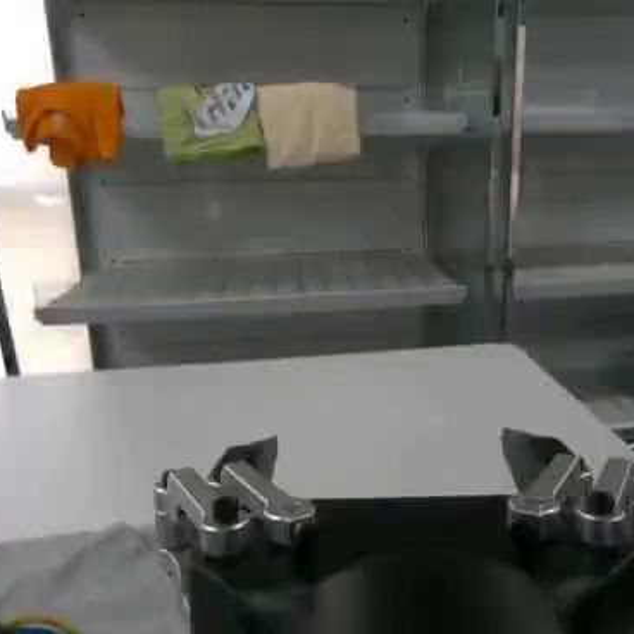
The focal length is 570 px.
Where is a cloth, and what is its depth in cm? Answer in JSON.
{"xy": [69, 112], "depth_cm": 105.3}
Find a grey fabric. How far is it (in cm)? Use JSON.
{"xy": [88, 578], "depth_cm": 35.1}
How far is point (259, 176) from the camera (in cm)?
150.2
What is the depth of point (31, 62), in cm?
154.6
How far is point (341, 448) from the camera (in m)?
0.50
